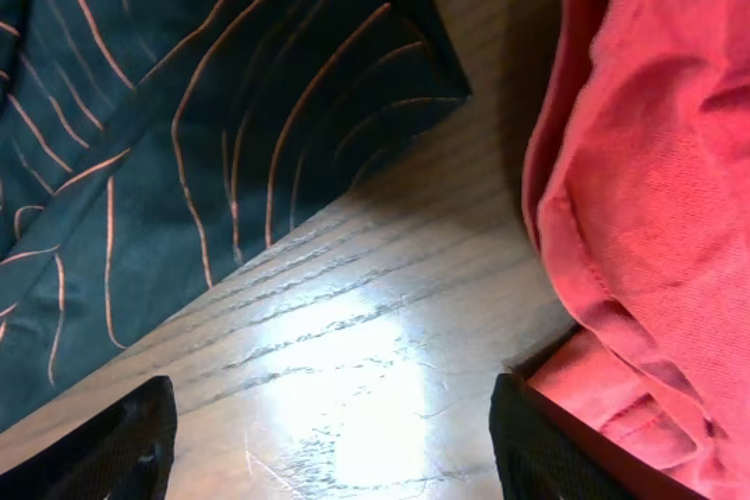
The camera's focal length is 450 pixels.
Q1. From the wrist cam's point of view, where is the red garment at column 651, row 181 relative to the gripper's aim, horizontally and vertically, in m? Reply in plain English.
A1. To center the red garment at column 651, row 181 on the tool axis, the gripper moves 0.08 meters right and 0.04 meters up.

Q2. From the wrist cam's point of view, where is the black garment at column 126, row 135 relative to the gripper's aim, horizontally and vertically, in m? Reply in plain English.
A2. To center the black garment at column 126, row 135 on the tool axis, the gripper moves 0.06 meters left and 0.05 meters up.

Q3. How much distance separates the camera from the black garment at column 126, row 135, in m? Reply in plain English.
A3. Along the camera's viewing axis, the black garment at column 126, row 135 is 0.13 meters out.

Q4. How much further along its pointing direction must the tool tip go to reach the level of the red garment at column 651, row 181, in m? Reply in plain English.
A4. Moving straight along its axis, the tool tip reaches the level of the red garment at column 651, row 181 after 0.04 meters.

